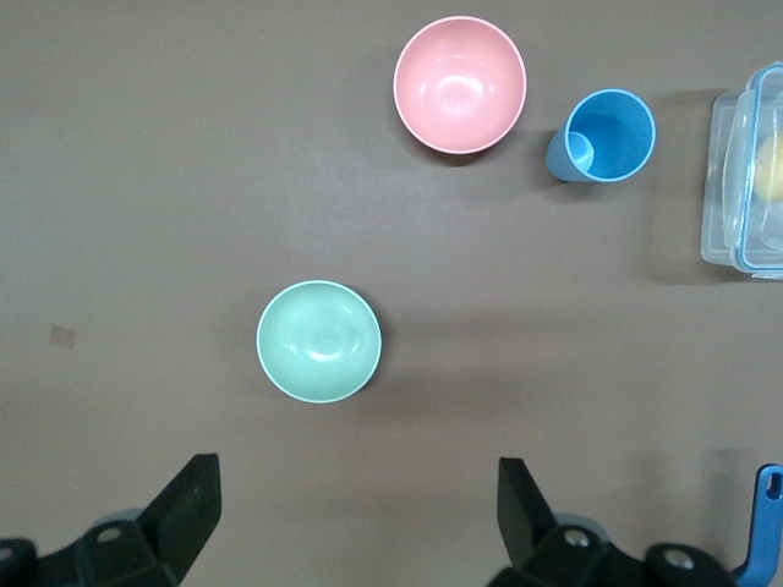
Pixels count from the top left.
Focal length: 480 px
Estimate the camera's range to the green bowl located at (319, 333).
560 mm.

Let's figure out how wide the green bowl located at (319, 333) is.
137 mm.

How far is the pink bowl located at (460, 80) to the green bowl located at (319, 333)?
326 mm.

